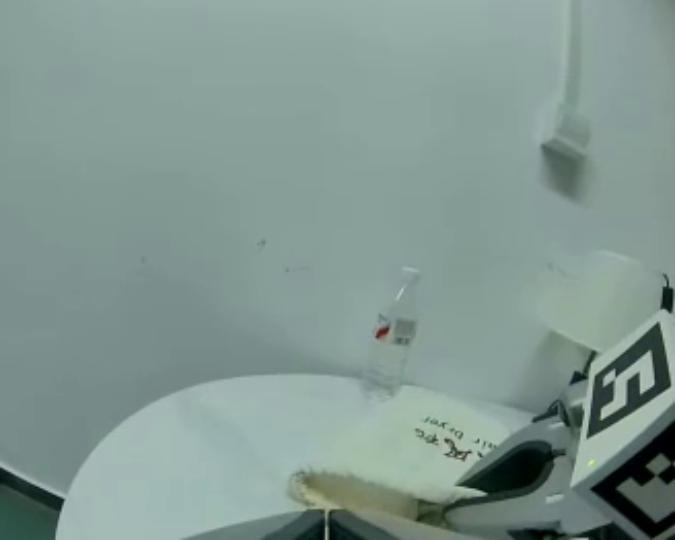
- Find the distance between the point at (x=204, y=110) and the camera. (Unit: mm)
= 578
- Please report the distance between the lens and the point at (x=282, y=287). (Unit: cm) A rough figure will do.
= 59
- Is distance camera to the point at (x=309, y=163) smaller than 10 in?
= nope
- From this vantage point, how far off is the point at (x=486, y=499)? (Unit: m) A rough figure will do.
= 0.16
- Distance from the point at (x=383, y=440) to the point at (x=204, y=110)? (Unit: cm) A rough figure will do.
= 65
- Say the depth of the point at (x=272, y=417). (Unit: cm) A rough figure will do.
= 38
